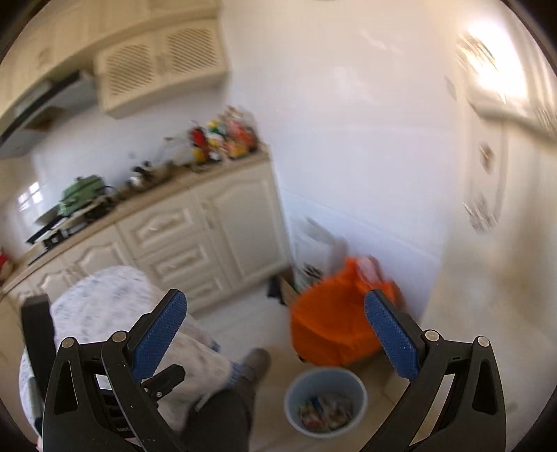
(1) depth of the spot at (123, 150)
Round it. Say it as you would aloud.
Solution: one hundred eleven centimetres
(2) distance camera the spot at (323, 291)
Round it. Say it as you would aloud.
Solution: sixty-five centimetres
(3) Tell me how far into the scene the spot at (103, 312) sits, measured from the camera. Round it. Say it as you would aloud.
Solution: thirty-four centimetres
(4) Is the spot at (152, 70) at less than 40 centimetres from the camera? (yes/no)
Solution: no
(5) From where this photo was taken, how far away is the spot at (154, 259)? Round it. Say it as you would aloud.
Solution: ninety-three centimetres
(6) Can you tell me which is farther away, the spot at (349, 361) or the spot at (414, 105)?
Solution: the spot at (349, 361)
